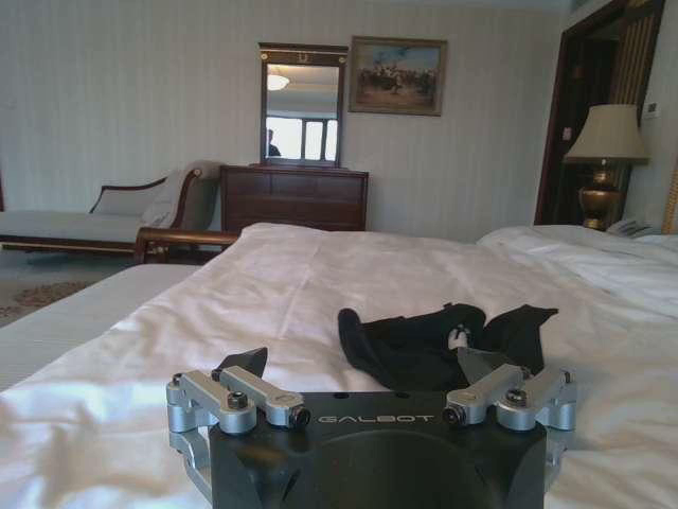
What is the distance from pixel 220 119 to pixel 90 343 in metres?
3.395

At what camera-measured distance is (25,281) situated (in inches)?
114.92

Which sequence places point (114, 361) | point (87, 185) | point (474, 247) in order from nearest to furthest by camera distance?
point (114, 361)
point (474, 247)
point (87, 185)

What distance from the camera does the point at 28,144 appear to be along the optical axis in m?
3.672

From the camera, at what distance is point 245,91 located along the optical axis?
358.5cm

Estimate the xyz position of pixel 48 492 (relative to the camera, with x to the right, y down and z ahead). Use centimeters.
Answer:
(-24.1, 19.1, 33.8)

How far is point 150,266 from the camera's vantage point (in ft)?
5.683

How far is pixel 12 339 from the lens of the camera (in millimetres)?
990

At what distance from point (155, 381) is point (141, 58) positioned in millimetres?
3854

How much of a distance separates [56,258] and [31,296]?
43.12 inches

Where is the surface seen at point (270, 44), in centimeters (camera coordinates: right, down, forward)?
(-59.1, -178.7, 344.8)

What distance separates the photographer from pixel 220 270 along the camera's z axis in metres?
1.062

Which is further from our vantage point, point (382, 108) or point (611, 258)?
point (382, 108)

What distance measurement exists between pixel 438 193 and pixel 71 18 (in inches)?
136.18

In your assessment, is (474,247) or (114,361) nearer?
(114,361)

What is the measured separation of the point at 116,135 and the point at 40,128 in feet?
2.181

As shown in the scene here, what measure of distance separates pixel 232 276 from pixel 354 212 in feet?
7.889

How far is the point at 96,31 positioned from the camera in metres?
3.487

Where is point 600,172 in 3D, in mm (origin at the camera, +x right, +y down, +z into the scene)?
(1537, -515, 2464)

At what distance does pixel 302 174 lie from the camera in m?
3.273

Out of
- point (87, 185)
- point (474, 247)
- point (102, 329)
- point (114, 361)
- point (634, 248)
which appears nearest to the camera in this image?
point (114, 361)

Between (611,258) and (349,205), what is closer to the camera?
(611,258)

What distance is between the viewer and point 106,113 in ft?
11.880
